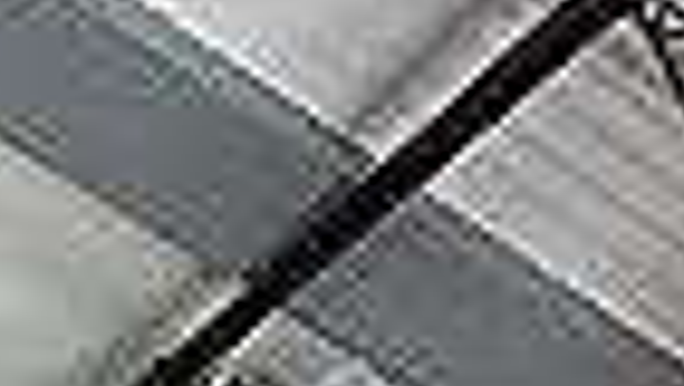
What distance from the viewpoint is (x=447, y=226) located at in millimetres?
625

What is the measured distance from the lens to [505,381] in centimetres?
72.0

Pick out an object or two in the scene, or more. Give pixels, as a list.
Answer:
- shelf post (409, 188)

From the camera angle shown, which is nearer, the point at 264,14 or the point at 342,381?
the point at 264,14

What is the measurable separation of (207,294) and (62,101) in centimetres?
21.9

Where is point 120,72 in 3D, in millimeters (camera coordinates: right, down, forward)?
(-139, -75, 527)

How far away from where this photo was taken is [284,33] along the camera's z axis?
1.794ft

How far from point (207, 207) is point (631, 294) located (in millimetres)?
319

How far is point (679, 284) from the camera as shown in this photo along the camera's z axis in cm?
70.1

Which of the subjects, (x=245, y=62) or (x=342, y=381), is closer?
(x=245, y=62)

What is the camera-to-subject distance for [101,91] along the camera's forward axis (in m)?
0.536

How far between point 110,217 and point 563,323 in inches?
13.50

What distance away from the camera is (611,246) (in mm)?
673

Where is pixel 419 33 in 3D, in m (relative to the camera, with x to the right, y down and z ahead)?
(0.046, -0.100, 0.552)

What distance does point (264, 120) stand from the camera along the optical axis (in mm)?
553

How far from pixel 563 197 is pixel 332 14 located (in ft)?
0.733

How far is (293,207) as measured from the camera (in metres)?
0.594
